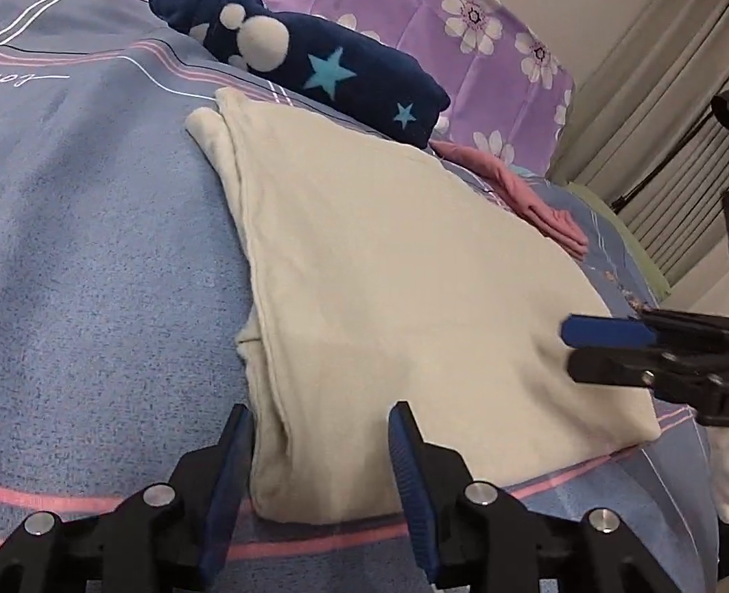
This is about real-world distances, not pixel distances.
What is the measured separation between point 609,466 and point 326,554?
21.1 centimetres

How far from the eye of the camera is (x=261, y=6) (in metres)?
0.364

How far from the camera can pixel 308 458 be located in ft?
0.363

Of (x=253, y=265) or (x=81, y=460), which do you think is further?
(x=253, y=265)

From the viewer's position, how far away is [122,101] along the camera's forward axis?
19.7 centimetres

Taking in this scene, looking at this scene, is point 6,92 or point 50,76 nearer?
point 6,92

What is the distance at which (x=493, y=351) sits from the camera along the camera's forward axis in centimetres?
21.3

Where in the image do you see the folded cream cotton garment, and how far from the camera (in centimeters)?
(398, 300), 19.6 centimeters

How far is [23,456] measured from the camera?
74 millimetres

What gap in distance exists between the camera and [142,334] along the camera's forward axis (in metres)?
0.119

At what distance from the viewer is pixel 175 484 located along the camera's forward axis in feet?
0.251

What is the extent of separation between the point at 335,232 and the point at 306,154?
0.249 ft

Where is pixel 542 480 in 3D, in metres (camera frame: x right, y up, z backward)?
(0.087, -0.087, -0.175)

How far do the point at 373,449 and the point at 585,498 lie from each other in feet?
0.473

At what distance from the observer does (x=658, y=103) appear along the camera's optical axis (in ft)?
3.963

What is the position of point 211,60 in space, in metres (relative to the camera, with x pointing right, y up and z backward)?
(-0.142, 0.229, -0.340)

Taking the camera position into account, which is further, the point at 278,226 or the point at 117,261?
the point at 278,226

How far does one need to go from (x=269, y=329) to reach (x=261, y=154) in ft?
0.411
